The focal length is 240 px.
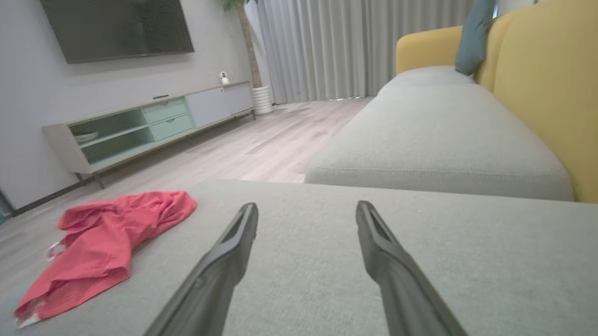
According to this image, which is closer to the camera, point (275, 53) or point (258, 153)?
point (258, 153)

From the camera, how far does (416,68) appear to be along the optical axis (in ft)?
7.374

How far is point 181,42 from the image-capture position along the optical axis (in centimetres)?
259.2

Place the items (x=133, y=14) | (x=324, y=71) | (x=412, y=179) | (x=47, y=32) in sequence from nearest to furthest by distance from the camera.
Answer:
(x=412, y=179), (x=47, y=32), (x=133, y=14), (x=324, y=71)

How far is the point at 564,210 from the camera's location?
270mm

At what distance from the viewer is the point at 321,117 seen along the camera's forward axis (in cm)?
280.4

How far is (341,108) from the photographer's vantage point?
3053 millimetres

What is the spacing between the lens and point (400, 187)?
0.523 m

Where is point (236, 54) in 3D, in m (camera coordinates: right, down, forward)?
(-0.837, -1.533, 3.438)

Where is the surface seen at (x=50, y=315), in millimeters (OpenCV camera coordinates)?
(-284, 168, 253)

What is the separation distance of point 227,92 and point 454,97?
7.895 ft

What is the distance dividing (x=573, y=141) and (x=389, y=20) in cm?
330.1

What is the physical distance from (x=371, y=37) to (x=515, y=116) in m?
3.079

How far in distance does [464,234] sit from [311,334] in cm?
19.3

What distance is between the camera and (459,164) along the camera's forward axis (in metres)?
0.488

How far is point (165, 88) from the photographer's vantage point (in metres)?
2.547

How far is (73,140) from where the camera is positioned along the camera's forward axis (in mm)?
1653

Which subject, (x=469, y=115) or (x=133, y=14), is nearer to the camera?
(x=469, y=115)

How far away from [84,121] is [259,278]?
7.013 ft

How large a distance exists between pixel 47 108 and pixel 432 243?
2482mm

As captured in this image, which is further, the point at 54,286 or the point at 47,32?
the point at 47,32

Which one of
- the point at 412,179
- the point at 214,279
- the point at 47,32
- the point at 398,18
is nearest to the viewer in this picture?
the point at 214,279

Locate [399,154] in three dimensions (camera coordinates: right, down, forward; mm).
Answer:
(232, -31, 562)
